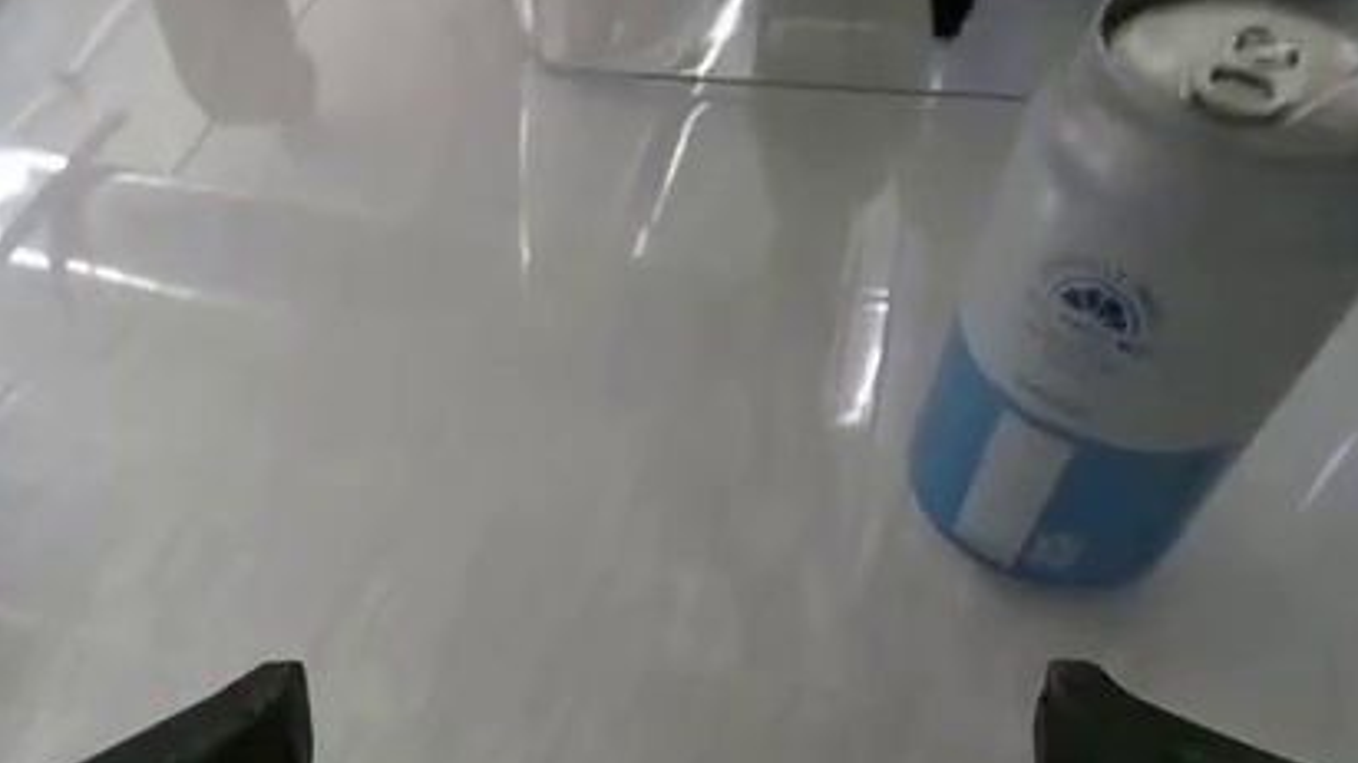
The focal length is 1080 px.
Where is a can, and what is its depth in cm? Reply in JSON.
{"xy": [1168, 279], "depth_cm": 17.9}
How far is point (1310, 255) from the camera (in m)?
0.170
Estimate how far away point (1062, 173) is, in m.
0.182
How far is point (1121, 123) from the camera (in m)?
0.171
